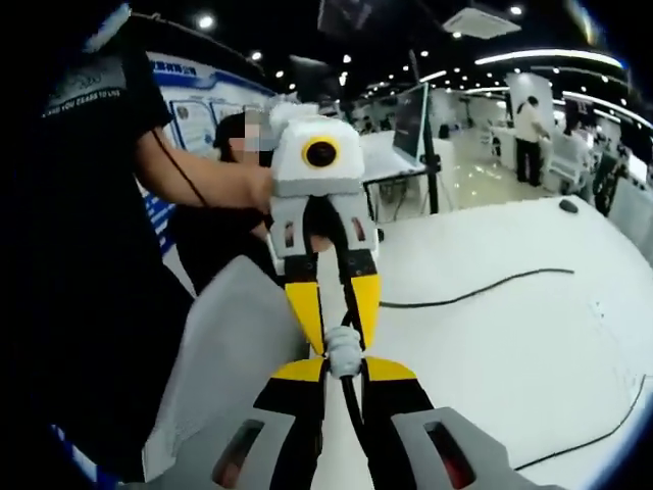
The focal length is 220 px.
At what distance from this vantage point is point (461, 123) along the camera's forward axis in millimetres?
4190

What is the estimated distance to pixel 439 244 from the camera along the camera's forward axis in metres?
0.480

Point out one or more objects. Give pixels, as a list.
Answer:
- black cable (352,392)

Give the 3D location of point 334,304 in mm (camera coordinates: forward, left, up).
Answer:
(403, 4, -97)

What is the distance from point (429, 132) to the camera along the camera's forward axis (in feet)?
1.862

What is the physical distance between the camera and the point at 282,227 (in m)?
0.161

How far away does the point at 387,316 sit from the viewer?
1.152ft

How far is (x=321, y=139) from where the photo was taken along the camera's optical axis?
0.137 m

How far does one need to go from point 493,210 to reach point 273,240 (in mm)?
677

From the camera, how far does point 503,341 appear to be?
24.2cm

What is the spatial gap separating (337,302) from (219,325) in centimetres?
22.0

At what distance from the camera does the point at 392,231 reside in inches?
22.55

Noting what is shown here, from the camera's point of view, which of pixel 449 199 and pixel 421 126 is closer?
pixel 421 126

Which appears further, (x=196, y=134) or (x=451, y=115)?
(x=451, y=115)

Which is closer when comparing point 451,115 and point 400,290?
point 400,290

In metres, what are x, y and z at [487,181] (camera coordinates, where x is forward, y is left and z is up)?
(2.571, -2.302, 1.107)

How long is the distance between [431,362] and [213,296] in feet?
1.073

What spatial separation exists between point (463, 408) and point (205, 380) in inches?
13.23
